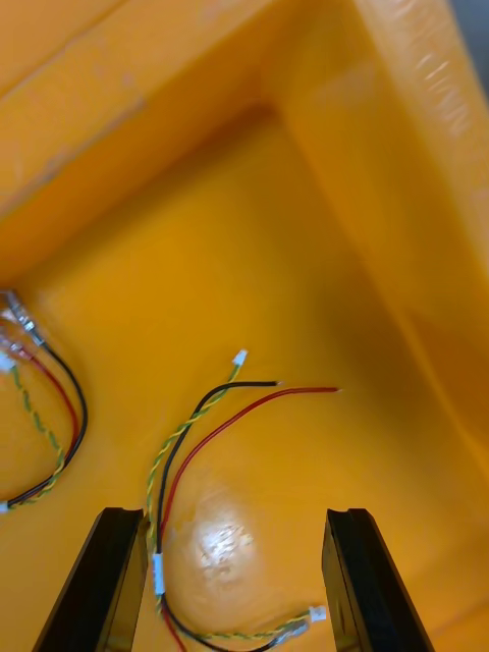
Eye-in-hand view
What's the distance to pixel (206, 150) from the camera position? 14.2 cm from the camera.
What distance is pixel (388, 289) from the camera at? Around 15.7 cm.
What is the depth value of pixel (267, 104)? Maybe 13.8 cm.
Looking at this photo, what's the depth of pixel (166, 267)? About 15.1 cm from the camera.
Compute the depth of pixel (327, 82) in camera coordinates. Roughly 10.3 cm from the viewpoint.
